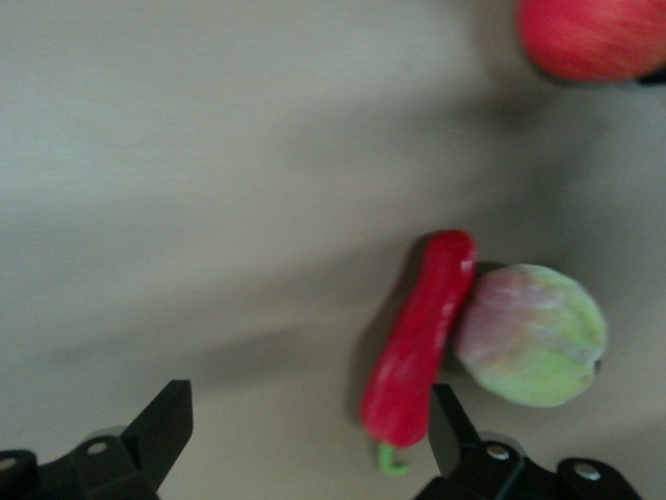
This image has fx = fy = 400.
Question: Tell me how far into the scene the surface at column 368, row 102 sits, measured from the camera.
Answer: ~210mm

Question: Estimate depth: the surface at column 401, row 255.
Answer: ~238mm

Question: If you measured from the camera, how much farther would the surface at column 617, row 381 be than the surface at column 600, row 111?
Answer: ~61mm

